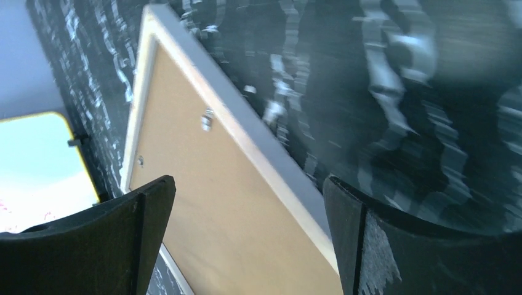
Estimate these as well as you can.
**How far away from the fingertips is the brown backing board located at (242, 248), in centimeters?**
15.4 cm, roughly.

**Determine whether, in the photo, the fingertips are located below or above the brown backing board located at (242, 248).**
In the photo, the fingertips are above the brown backing board located at (242, 248).

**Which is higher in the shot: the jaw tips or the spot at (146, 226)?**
The jaw tips are higher in the shot.

